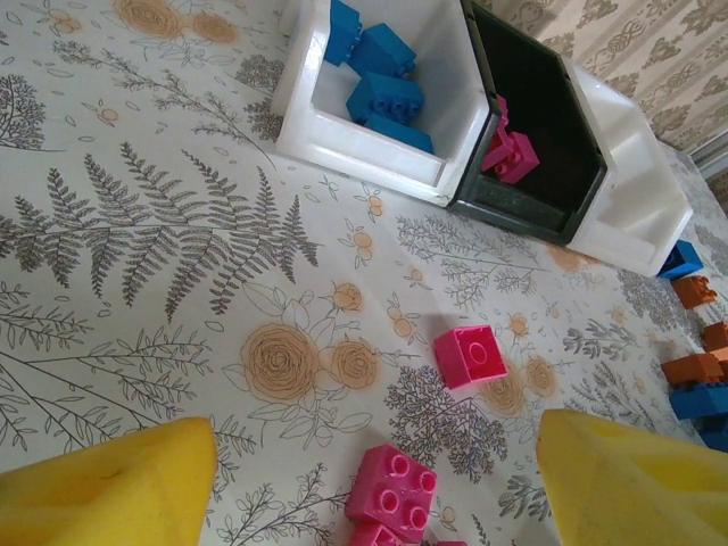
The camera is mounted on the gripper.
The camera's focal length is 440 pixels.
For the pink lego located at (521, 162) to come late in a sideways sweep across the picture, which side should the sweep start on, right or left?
left
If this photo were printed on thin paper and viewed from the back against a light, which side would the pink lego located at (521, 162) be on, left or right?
left
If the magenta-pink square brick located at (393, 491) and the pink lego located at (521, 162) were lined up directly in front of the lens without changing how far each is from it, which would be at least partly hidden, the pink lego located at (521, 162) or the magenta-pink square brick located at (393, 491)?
the pink lego
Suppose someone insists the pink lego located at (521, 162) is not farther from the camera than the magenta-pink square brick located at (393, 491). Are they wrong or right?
wrong
